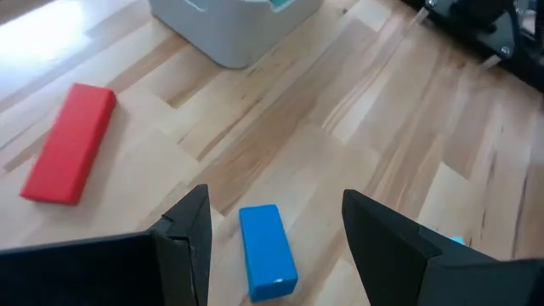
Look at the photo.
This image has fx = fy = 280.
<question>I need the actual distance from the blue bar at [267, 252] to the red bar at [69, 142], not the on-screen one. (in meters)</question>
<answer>0.157 meters</answer>
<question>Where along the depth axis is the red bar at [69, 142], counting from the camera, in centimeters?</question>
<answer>19.1 centimeters</answer>
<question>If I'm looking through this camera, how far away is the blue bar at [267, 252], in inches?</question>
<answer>7.3 inches</answer>
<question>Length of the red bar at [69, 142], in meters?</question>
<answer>0.092 meters</answer>
